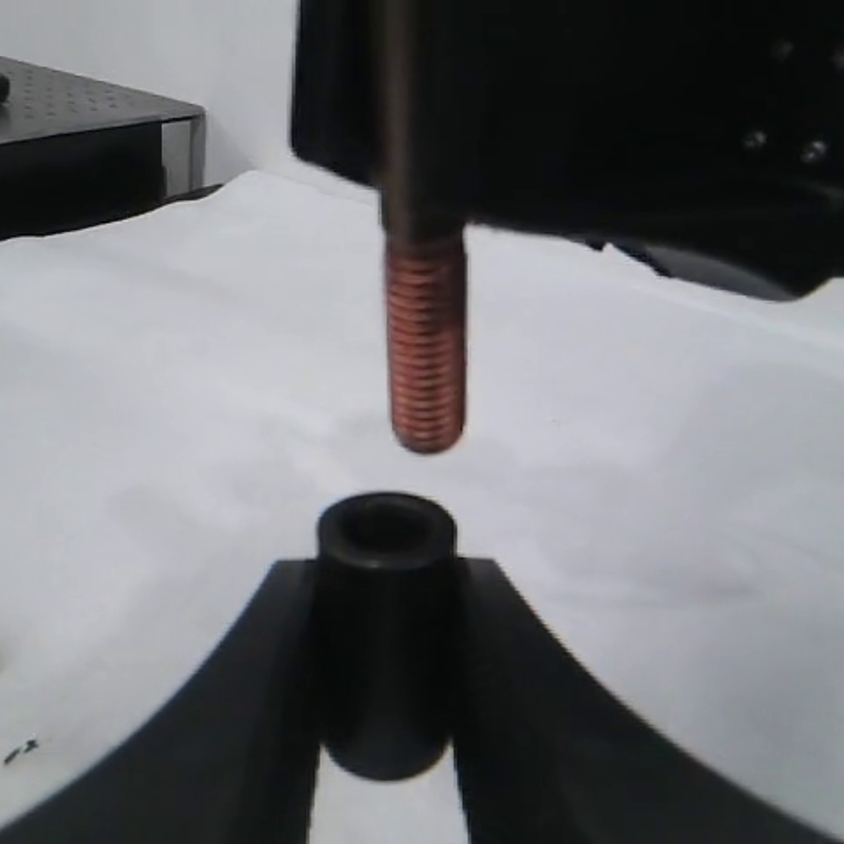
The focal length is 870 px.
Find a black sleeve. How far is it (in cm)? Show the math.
Pixel: (385, 677)
Edges: (382, 781), (390, 493)
Size in the image = sqrt((390 - 382)^2 + (781 - 493)^2) = 288 px
Physical size ≈ 3.6 cm
Distance from the camera = focal length * physical size / size in the image = 870 * 3.6 / 288 = 10.9 cm
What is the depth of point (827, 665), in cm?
33.2
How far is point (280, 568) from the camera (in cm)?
11.2
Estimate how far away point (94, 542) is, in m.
0.333
